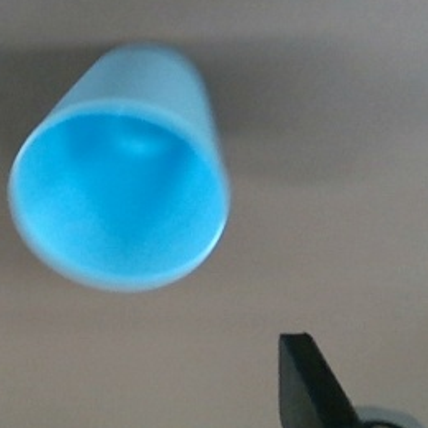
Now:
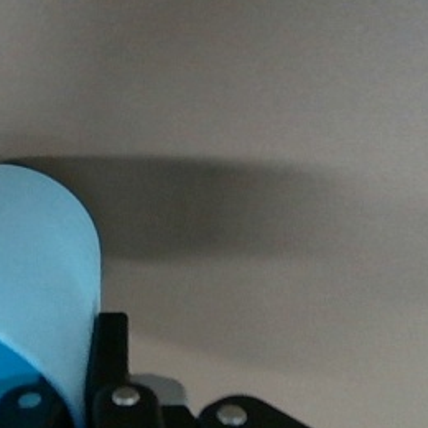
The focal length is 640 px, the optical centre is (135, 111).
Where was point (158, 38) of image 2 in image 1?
out of view
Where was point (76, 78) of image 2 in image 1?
out of view
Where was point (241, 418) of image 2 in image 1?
on the gripper
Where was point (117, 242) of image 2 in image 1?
[214, 85]
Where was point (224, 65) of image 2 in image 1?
out of view
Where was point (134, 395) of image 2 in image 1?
on the gripper
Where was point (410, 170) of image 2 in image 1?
out of view
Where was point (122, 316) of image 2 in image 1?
on the gripper
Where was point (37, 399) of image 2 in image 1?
on the gripper
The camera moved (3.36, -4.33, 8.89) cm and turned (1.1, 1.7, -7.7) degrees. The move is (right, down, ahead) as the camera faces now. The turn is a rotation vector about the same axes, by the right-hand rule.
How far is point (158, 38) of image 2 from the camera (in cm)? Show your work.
Match in image 1: out of view, so can't triangulate
Depth by eye ~ 17.3 cm
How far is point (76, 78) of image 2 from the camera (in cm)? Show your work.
Match in image 1: out of view, so can't triangulate
Depth by eye ~ 18.1 cm
